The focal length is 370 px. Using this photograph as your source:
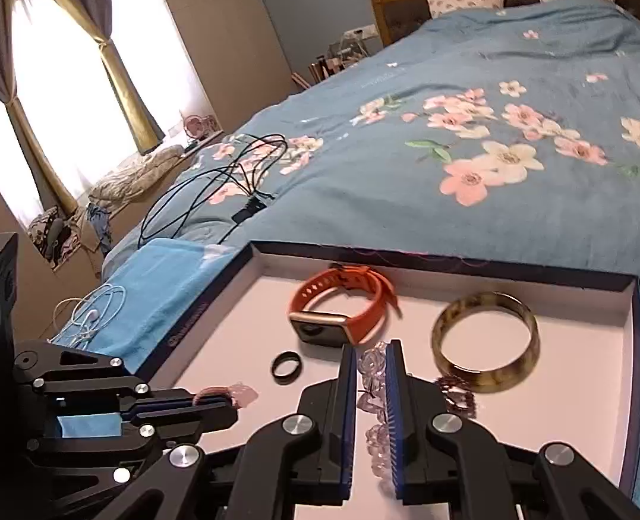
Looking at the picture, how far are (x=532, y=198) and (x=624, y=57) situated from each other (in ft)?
3.122

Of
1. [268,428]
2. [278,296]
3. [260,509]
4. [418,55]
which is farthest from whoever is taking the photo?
[418,55]

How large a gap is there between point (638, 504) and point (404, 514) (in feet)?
0.360

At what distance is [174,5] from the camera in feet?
6.103

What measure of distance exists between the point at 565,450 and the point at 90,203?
2403 mm

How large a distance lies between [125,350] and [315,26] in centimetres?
268.1

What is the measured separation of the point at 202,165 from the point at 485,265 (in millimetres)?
1013

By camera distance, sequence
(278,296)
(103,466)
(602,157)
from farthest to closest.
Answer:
(602,157), (278,296), (103,466)

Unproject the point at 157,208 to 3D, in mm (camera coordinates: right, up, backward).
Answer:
(-468, 147, -968)

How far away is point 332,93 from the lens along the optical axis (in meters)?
1.157

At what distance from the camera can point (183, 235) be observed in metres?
0.757

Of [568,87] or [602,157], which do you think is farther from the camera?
[568,87]

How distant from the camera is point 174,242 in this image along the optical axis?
0.474m

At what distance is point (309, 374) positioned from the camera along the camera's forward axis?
222 millimetres

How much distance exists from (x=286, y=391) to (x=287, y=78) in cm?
293.4

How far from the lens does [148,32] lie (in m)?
2.034

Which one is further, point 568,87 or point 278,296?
point 568,87

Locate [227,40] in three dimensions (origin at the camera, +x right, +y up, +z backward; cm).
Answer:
(-71.1, 156.8, -223.2)

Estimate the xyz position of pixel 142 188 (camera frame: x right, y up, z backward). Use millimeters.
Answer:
(-1079, 424, -1987)

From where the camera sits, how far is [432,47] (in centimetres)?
128.7

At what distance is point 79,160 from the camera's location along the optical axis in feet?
6.527

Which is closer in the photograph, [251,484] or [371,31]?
[251,484]

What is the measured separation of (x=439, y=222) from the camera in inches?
15.59
